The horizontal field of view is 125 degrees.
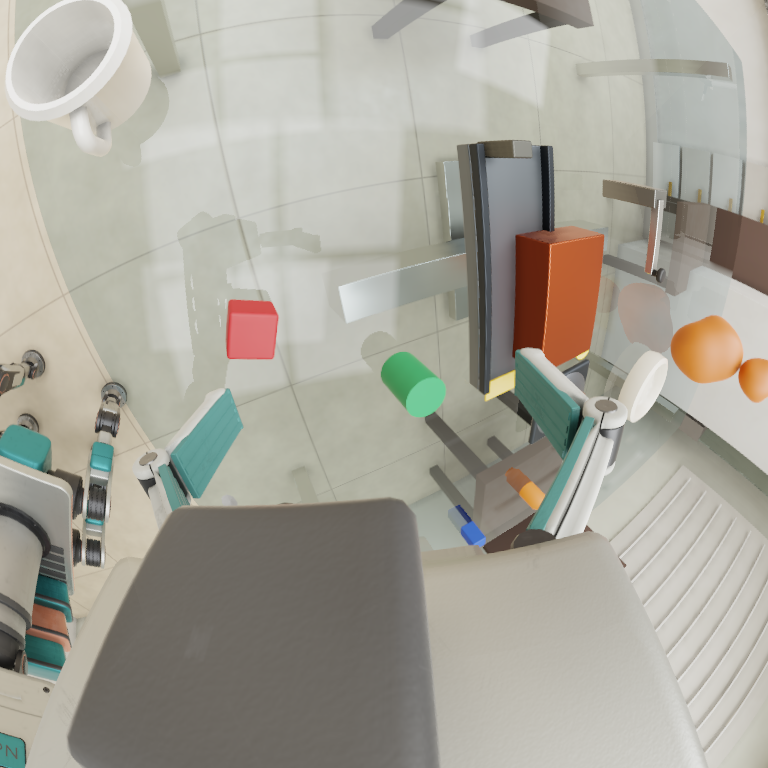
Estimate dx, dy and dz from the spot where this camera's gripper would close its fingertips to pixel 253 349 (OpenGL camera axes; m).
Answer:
(-0.098, 0.031, -0.095)

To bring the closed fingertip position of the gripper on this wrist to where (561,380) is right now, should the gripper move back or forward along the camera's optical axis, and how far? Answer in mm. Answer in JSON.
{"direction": "back", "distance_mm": 45}

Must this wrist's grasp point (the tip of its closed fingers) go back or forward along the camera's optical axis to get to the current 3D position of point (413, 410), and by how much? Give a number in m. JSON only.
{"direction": "forward", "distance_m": 0.175}

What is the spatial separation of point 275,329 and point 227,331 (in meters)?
0.04

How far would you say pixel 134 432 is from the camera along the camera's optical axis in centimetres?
102.5

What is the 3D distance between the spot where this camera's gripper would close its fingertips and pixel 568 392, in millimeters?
92

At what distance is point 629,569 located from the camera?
127.5 cm

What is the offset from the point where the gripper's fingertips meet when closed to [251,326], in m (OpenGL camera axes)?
(-0.096, 0.048, -0.085)

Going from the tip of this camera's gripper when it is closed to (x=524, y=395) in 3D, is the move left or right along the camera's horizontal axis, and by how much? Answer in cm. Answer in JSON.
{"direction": "right", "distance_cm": 7.3}

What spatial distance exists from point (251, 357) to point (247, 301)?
0.05 m

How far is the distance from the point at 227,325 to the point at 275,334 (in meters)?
0.04

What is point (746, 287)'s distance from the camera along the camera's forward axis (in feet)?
3.48

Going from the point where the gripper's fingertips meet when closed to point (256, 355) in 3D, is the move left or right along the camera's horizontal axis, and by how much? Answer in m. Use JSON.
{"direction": "left", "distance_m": 0.096}

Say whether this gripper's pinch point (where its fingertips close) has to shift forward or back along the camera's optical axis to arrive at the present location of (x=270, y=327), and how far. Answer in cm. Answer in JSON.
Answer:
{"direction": "forward", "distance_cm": 9.2}

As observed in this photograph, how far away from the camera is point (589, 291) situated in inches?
14.27

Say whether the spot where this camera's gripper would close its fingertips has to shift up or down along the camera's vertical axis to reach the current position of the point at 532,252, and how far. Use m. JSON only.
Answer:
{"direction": "up", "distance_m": 0.140}

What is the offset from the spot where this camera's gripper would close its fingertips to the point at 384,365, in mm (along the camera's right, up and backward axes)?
(7, 23, -205)

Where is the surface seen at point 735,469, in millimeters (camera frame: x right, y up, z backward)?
(2380, -579, -1484)

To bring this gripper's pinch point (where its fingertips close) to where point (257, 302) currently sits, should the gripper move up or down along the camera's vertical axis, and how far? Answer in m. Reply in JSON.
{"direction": "up", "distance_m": 0.072}

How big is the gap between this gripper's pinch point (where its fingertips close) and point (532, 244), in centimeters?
26.5
